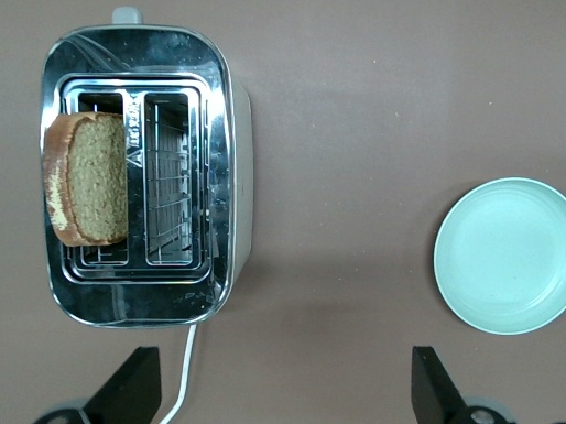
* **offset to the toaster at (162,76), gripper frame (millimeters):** 110 to the left / 140 up / 185 forward
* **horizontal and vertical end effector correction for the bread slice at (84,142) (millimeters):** 161 to the left / 87 up
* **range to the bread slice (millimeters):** 315
